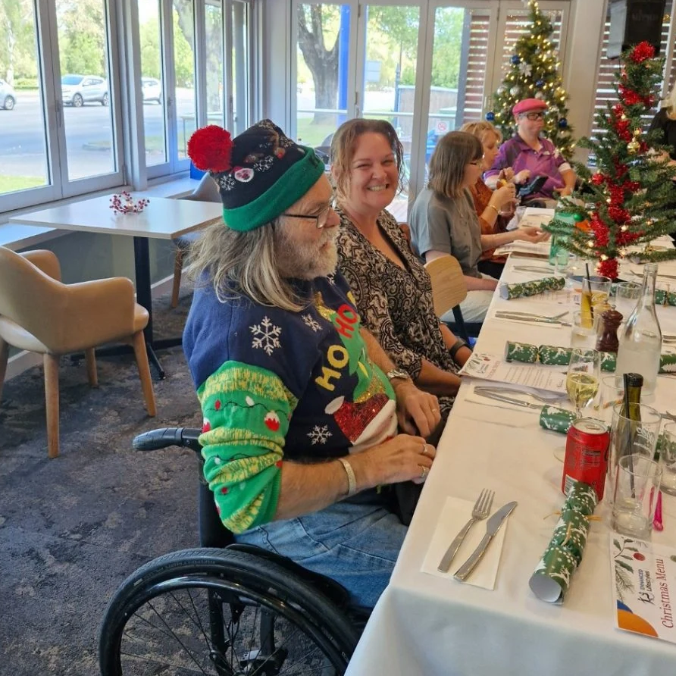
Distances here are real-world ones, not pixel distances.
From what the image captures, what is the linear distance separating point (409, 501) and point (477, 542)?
0.33 meters

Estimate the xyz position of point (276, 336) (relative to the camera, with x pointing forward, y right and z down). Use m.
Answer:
(1.14, -0.10, 0.00)

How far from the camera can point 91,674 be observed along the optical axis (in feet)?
5.49

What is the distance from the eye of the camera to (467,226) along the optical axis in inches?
121

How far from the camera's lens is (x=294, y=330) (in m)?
1.17

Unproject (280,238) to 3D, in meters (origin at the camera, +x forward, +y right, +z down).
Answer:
(1.28, -0.10, -0.18)

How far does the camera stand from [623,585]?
884 millimetres

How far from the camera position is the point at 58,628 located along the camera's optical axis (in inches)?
71.3

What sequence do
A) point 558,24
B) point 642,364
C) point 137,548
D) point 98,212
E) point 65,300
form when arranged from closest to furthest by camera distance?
point 642,364, point 137,548, point 65,300, point 98,212, point 558,24

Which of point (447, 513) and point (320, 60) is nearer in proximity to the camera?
point (447, 513)

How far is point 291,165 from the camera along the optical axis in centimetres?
126

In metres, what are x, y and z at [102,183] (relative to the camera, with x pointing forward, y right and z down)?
(4.69, -1.54, -1.02)

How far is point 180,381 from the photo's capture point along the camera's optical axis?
344cm

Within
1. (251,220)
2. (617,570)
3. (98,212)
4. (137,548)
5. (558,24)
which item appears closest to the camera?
(617,570)

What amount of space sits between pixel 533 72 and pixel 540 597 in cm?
655

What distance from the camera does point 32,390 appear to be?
3.32 metres

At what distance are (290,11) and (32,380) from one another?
5.19m

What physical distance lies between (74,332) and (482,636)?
220 centimetres

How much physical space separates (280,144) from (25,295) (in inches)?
64.3

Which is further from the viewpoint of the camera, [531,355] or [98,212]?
[98,212]

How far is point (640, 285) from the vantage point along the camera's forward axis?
195cm

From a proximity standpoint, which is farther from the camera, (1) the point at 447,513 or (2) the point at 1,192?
(2) the point at 1,192

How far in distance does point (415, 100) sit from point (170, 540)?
6.08m
